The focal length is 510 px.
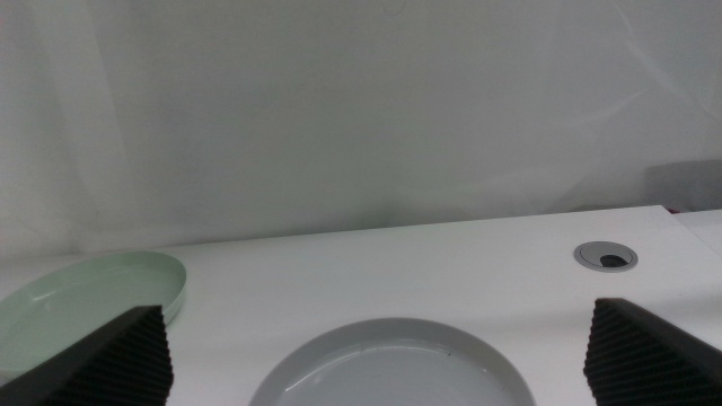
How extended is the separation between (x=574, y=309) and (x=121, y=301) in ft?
1.40

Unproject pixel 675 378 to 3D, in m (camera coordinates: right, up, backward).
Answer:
(0.056, -0.030, -0.089)

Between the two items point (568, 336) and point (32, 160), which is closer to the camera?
point (568, 336)

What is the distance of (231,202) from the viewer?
0.61m

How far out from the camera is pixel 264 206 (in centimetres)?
61.2

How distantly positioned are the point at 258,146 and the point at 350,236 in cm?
14.8

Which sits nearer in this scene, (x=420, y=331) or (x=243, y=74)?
(x=420, y=331)

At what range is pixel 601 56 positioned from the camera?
1.851 feet

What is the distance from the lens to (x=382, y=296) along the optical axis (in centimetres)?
47.4

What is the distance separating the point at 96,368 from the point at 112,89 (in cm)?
52.4

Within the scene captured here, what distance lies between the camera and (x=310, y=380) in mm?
371

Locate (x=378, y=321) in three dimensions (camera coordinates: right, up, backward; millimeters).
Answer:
(20, -92, -402)

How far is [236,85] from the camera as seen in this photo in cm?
55.1

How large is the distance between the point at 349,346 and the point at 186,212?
0.31m

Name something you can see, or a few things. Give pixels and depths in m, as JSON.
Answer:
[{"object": "round grey grommet", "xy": [606, 256], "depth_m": 0.498}]

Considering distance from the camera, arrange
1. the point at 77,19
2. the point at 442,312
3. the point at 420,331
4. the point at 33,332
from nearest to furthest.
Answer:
the point at 420,331 < the point at 442,312 < the point at 33,332 < the point at 77,19

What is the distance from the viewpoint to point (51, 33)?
1.698 ft

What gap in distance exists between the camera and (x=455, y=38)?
1.779 ft
